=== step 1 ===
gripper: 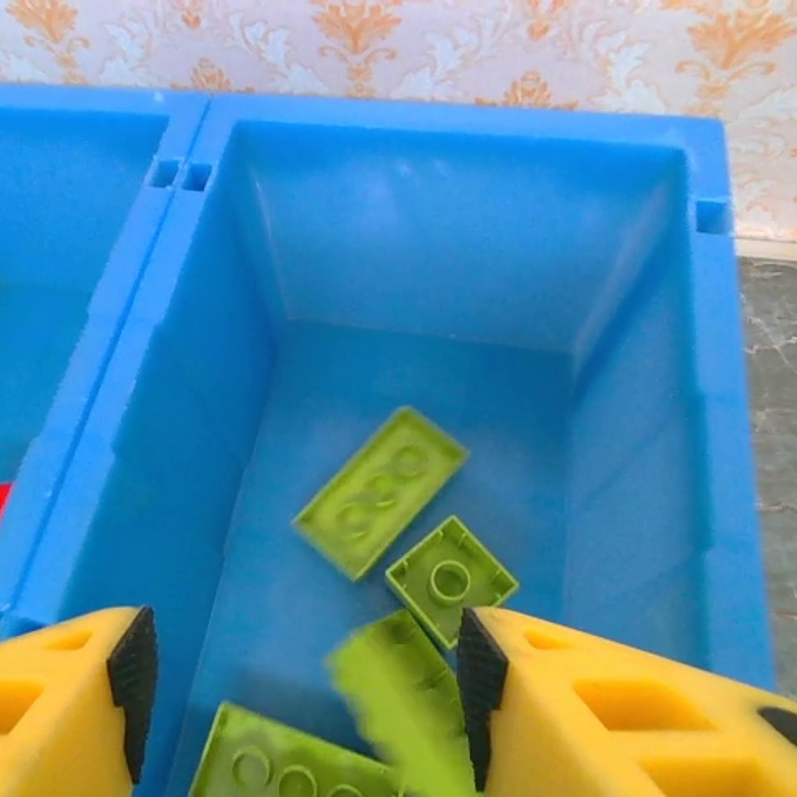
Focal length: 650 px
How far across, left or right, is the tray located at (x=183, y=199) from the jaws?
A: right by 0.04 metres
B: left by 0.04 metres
B
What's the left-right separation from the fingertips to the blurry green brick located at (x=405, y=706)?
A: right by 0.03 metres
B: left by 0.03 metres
A
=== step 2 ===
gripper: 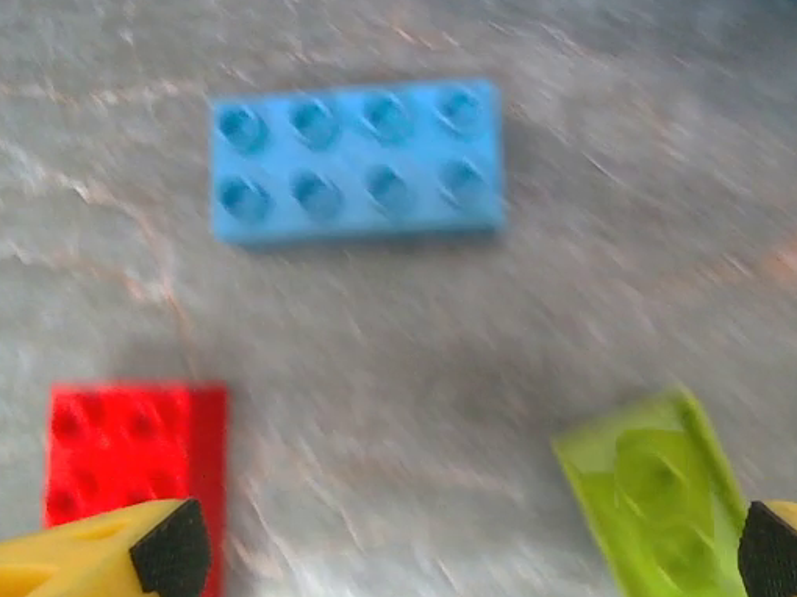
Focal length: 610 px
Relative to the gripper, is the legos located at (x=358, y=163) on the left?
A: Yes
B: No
A
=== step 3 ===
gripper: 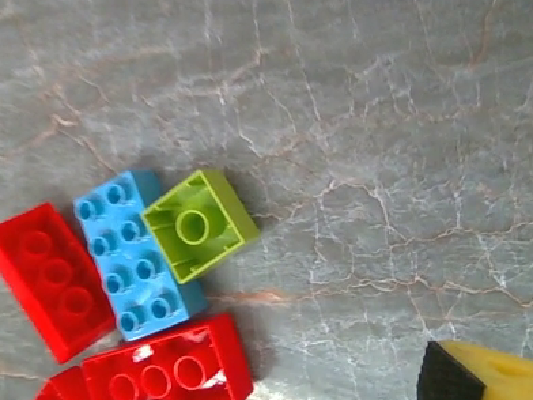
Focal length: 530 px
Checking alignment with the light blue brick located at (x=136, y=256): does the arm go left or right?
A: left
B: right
A
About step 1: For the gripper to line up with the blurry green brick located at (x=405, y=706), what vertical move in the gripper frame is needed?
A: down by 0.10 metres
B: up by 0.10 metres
A
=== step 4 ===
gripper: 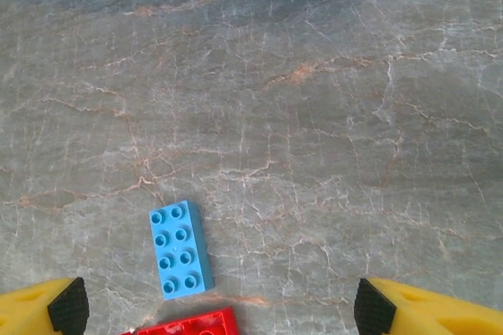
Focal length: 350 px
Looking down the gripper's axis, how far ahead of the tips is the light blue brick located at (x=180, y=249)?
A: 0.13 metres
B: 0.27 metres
A
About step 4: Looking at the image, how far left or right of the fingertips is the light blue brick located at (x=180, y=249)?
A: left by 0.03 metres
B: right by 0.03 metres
A
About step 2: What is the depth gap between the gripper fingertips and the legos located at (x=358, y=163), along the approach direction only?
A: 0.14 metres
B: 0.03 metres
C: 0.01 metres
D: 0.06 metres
D
